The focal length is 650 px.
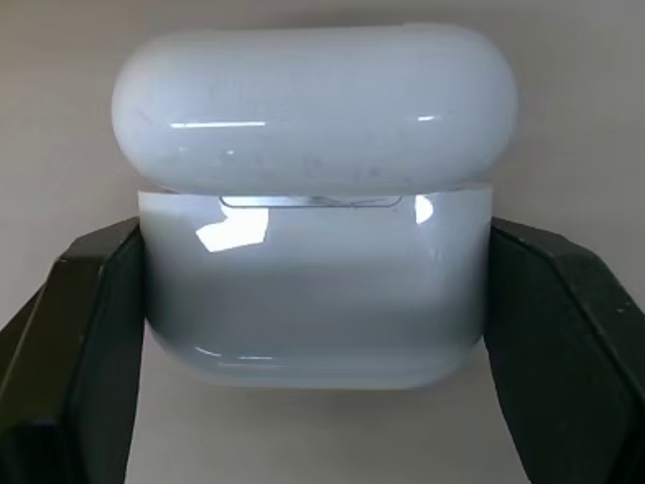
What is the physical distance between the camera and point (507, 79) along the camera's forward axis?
0.266 feet

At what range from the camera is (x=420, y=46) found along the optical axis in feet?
0.27

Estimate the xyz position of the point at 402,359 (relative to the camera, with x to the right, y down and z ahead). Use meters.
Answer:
(0.010, 0.016, 0.090)

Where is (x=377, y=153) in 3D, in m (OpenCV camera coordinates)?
(0.006, -0.011, 0.079)

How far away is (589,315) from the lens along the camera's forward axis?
7.2 cm

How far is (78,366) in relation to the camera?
63 millimetres

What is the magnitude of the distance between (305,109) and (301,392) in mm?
42

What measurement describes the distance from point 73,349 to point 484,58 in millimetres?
58

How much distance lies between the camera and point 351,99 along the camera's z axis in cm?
7.8

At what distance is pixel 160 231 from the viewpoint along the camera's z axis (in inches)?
3.48

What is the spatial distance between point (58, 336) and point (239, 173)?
1.15 inches

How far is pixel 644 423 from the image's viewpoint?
66 mm

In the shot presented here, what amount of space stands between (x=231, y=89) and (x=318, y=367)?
0.04 m

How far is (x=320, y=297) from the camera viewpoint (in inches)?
3.46
